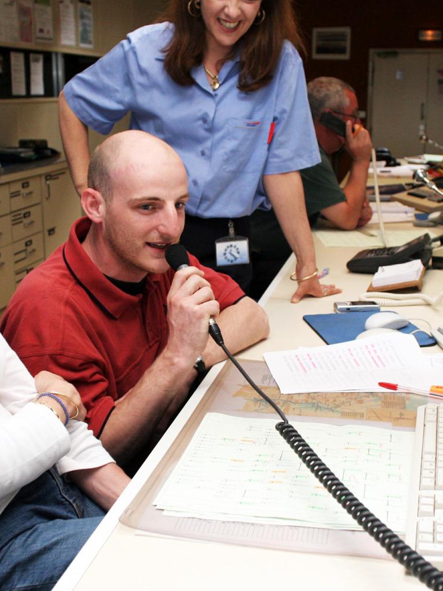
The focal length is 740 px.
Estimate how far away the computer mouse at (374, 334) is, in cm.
160.6
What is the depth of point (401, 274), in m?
1.995
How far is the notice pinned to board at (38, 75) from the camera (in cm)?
474.2
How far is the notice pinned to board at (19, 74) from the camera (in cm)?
449.6
